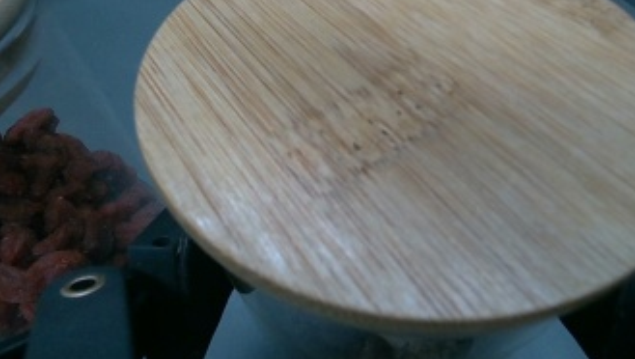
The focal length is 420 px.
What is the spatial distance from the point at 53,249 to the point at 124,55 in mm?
127

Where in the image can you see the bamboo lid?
(419, 116)

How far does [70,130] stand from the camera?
90 mm

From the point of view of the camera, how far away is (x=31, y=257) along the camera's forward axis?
9.5 centimetres

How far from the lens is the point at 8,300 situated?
101 millimetres

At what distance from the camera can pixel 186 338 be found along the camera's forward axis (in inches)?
2.98

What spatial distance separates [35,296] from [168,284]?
51mm

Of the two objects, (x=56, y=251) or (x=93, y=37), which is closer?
(x=56, y=251)

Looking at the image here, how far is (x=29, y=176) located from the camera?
85 millimetres

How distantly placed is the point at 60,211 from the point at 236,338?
2.21 inches

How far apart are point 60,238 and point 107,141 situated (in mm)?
24

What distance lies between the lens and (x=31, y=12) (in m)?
0.076

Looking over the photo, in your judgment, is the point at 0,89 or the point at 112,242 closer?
the point at 0,89

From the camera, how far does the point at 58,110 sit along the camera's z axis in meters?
0.086

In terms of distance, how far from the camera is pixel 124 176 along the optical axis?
0.357 feet

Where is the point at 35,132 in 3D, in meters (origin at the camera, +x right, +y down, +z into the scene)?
(-0.053, -0.009, 0.082)

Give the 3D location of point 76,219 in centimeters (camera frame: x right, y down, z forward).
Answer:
(-5.4, 0.9, 9.8)
